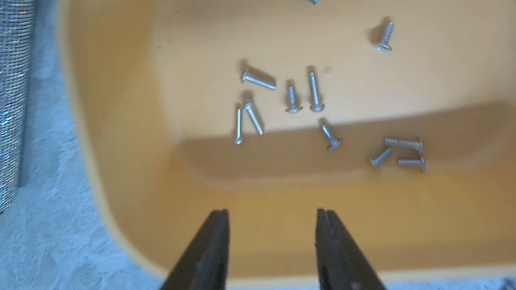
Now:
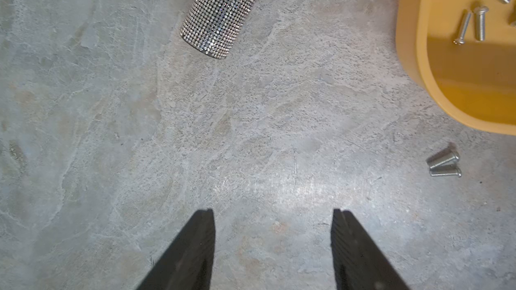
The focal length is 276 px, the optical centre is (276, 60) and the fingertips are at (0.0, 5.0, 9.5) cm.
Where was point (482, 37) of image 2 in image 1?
[261, 129]
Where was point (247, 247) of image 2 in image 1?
out of view
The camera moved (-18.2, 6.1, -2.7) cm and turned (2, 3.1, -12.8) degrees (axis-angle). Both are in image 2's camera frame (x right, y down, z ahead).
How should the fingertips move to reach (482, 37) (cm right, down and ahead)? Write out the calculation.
Match in image 1: (261, 129)
Lens distortion: small
With the camera's turn undone = (261, 129) rotated by (-2, -3.1, 12.8) degrees = (230, 133)
Shift in x = 230 - 482 = -252 px
Pixels from centre = 230 - 276 = -46 px
Depth = (focal length · move right - pixels from centre · move ahead) / shift = (276 · (-18.2) - (-46) · (-2.7)) / (-252) = (-5023.2 - 124.2) / (-252) = -5147.4 / (-252) = 20.4 cm
Right of the camera = (x - centre x) · depth / focal length = (482 - 276) · 20.4 / 276 = 15.2 cm
Down from the camera = (y - centre y) · depth / focal length = (37 - 60) · 20.4 / 276 = -1.7 cm
From the fingertips = (right, down, depth) - fingertips = (15.2, -1.7, 20.4) - (0.0, 5.0, 9.5) = (15.2, -6.7, 10.9) cm
Between the fingers? no
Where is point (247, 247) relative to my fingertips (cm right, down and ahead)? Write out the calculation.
Match in image 1: out of view, so can't triangulate
Depth by eye ≈ 24.0 cm
Right of the camera ≈ -2.5 cm
Down from the camera ≈ 15.2 cm
From the fingertips = (right, down, depth) - fingertips = (-2.5, 15.2, 24.0) - (0.0, 5.0, 9.5) = (-2.5, 10.2, 14.5) cm
Between the fingers? no
